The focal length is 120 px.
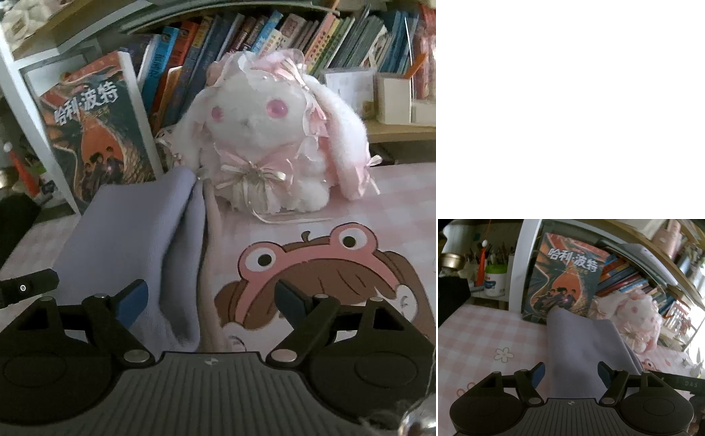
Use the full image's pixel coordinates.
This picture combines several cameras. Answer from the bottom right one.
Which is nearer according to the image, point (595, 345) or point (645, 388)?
point (645, 388)

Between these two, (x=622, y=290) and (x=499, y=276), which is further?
(x=622, y=290)

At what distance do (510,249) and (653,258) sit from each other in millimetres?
512

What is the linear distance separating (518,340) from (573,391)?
0.553 feet

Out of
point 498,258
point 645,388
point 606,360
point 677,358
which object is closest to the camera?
point 645,388

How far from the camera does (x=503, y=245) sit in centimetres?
36.3

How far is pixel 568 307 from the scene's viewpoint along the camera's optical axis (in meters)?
0.30

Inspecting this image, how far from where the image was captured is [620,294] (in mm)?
325

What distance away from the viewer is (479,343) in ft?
0.66

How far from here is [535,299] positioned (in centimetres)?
28.4

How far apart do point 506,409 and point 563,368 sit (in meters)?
0.12

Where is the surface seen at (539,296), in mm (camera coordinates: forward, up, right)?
(282, 89, -78)

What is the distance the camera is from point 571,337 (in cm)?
22.0

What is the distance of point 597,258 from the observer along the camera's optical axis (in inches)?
10.19

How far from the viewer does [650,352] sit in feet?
1.27

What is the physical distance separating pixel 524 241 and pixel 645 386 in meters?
0.33

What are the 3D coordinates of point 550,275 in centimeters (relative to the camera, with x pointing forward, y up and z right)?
(26.2, 13.4, -4.9)
